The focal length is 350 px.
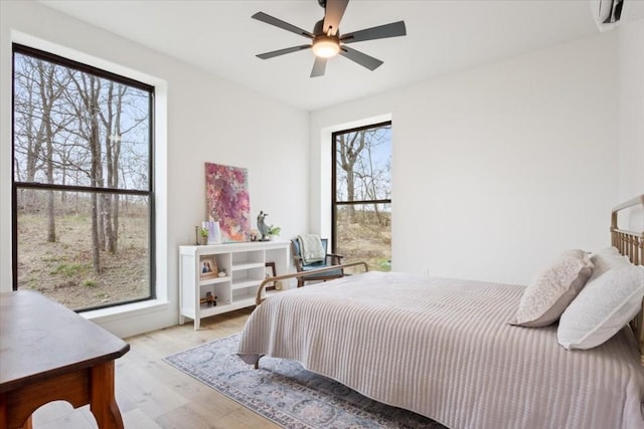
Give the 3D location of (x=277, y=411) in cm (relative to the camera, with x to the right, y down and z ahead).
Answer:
(-25, 112, 199)

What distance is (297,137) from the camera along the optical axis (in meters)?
5.12

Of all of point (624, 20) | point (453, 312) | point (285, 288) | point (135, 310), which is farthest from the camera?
point (285, 288)

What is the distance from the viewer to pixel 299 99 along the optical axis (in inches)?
189

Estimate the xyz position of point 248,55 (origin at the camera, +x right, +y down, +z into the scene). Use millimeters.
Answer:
(-739, -1589, 3508)

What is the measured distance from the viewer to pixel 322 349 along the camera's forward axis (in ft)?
6.79

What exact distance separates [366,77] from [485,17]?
1.44 metres

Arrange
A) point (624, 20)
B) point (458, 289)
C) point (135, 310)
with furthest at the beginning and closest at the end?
point (135, 310), point (458, 289), point (624, 20)

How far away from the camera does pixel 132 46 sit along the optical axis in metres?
3.26

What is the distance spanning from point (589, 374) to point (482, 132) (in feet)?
9.64

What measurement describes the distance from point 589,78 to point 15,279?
5083 mm

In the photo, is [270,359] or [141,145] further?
[141,145]

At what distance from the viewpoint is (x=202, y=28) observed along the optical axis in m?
3.01

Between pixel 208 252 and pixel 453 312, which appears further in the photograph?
pixel 208 252

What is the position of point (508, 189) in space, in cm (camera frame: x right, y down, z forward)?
(190, -26, 357)

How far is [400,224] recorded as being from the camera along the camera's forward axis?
4.36 m

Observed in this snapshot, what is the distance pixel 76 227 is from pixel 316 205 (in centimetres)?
298

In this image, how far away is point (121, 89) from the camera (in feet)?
11.2

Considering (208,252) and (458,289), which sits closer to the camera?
(458,289)

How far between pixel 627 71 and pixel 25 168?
4.72m

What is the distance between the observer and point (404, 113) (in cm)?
431

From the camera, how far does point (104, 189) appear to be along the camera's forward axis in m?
3.26

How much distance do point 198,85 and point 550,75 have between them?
3537mm
